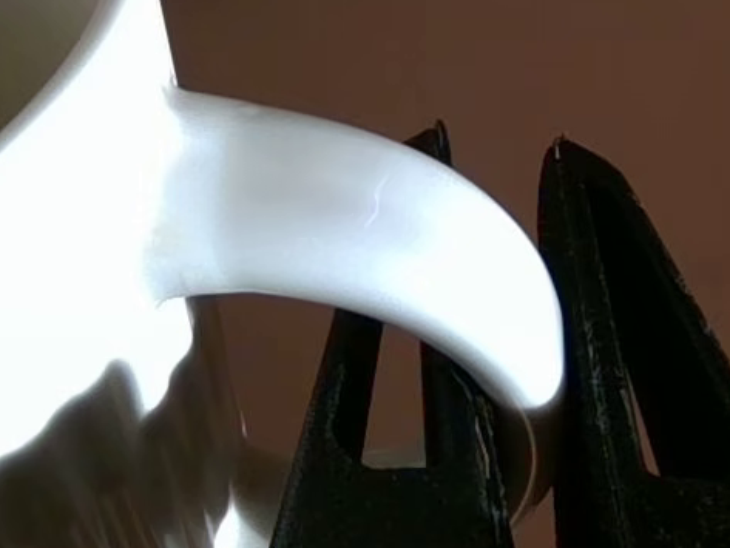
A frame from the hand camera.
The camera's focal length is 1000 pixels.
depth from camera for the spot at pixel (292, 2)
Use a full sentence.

Relative to the camera, the spot at pixel (292, 2) sits at a depth of 49.6 cm.

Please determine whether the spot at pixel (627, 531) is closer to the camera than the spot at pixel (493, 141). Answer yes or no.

yes

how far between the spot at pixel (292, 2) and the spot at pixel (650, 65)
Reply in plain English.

Straight-line distance, the spot at pixel (292, 2) to the spot at pixel (650, 65): 18.0 cm.

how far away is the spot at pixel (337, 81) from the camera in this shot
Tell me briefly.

The depth at the spot at pixel (337, 81) is 50.1 cm.

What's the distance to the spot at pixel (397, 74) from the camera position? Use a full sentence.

Relative to the camera, the spot at pixel (397, 74) sits at a depth of 49.2 cm.

